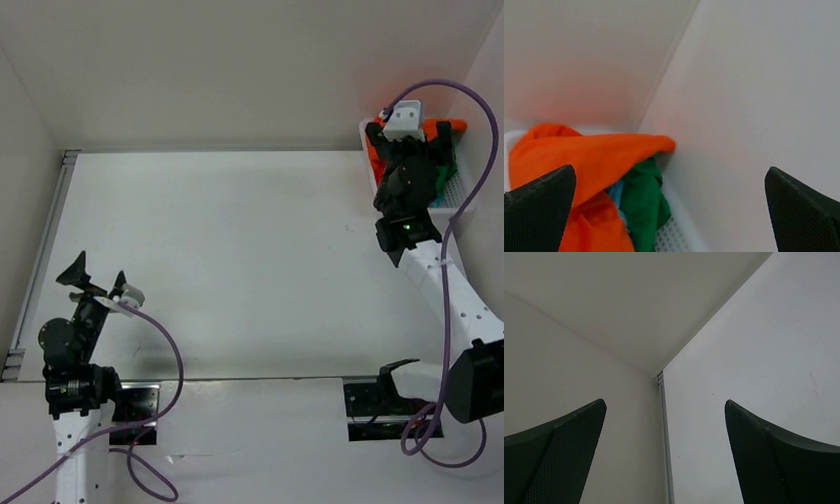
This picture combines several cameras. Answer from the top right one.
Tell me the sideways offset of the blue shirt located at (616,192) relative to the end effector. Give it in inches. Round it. 4 inches to the left, roughly.
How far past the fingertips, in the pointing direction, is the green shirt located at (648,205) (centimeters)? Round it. About 17 centimeters, forward only.
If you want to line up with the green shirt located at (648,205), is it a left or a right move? I'd say left.
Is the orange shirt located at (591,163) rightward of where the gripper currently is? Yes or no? no
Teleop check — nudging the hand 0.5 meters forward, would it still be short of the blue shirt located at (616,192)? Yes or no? no
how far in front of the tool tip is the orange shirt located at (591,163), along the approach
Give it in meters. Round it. Approximately 0.19 meters.
